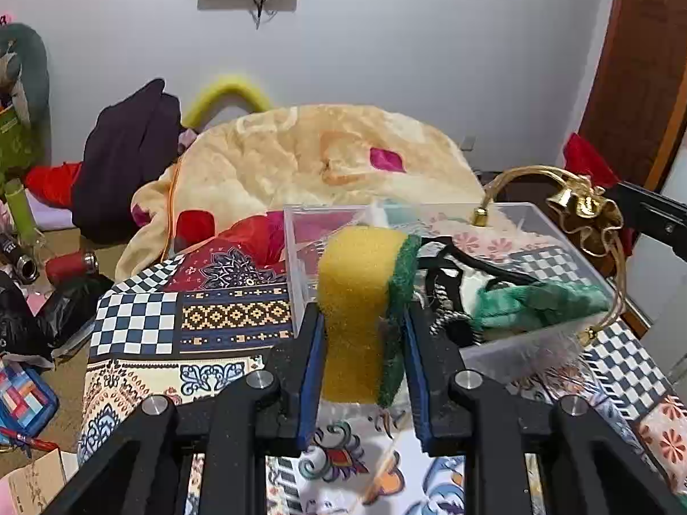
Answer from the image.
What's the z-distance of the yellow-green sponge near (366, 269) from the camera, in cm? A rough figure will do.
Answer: 11 cm.
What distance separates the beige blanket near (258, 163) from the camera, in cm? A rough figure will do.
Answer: 73 cm.
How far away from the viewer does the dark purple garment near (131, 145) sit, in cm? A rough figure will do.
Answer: 65 cm.
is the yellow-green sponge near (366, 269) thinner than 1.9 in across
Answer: Yes.
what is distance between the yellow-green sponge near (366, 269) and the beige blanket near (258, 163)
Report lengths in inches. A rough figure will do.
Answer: 27 in.
